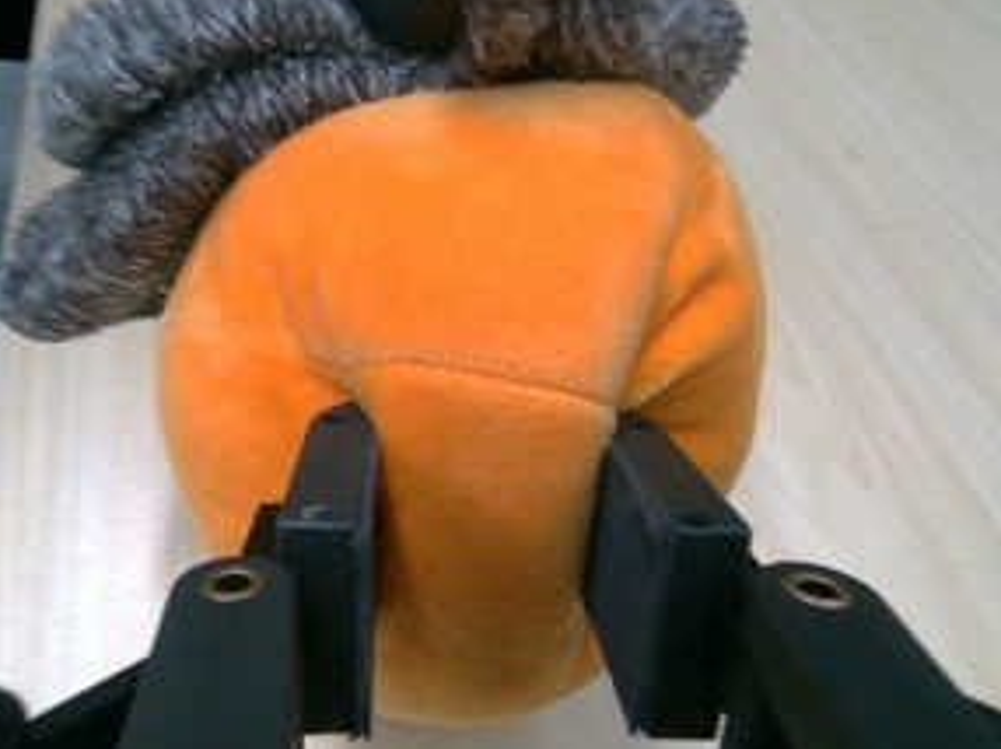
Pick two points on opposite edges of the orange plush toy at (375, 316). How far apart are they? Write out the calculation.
True size ≈ 10.2 cm
Opposite edges: (373, 37), (380, 709)
Apparent size = √((380 − 373)² + (709 − 37)²) = 672 px
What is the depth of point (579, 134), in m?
0.090
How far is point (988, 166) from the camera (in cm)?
32.9
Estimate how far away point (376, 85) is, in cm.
12.0
